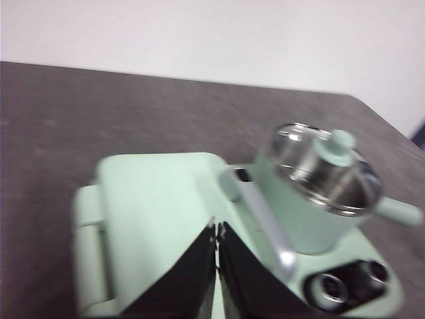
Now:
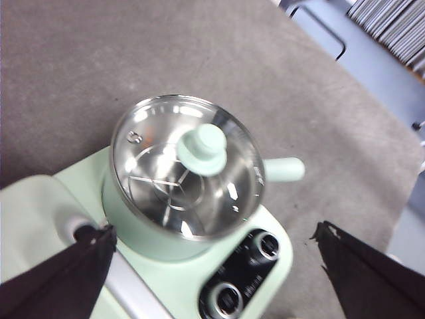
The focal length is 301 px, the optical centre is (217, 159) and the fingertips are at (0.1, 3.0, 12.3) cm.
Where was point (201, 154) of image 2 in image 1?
[334, 148]
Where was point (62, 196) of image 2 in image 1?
[222, 165]
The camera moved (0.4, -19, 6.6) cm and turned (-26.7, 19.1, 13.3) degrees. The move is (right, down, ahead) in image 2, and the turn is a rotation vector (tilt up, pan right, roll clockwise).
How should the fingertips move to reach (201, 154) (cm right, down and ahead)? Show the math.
In image 1: (334, 148)
Lens distortion: small
Without the rotation = (334, 148) rotated by (26.7, -19.1, -13.3) degrees = (213, -18)
Disparity in y = -18 − 154 = -172 px
Pixels from centre = -18 − 159 = -177 px
Depth = (focal length × move down − pixels from centre × move ahead) / disparity = (301 × (-19) − (-177) × 6.6) / (-172) = (-5719 − (-1168.2)) / (-172) = -4550.8 / (-172) = 26.5 cm
Right of the camera = (x − centre x) × depth / focal length = (201 − 217) × 26.5 / 301 = -1.4 cm
Down from the camera = (y − centre y) × depth / focal length = (154 − 159) × 26.5 / 301 = -0.4 cm
Offset = (right, down, depth) − fingertips = (-1.4, -0.4, 26.5) − (0.1, 3.0, 12.3) = (-1.5, -3.4, 14.2) cm
Is that point where the fingertips would close? no
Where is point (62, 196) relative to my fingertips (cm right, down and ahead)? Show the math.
In image 1: (222, 165)
Lens distortion: small
Without the rotation = (222, 165) rotated by (26.7, -19.1, -13.3) degrees = (95, 23)
Disparity in y = 23 − 196 = -173 px
Pixels from centre = 23 − 159 = -136 px
Depth = (focal length × move down − pixels from centre × move ahead) / disparity = (301 × (-19) − (-136) × 6.6) / (-173) = (-5719 − (-897.6)) / (-173) = -4821.4 / (-173) = 27.9 cm
Right of the camera = (x − centre x) × depth / focal length = (62 − 217) × 27.9 / 301 = -14.4 cm
Down from the camera = (y − centre y) × depth / focal length = (196 − 159) × 27.9 / 301 = 3.4 cm
Offset = (right, down, depth) − fingertips = (-14.4, 3.4, 27.9) − (0.1, 3.0, 12.3) = (-14.5, 0.4, 15.6) cm
Is that point where the fingertips would close? no
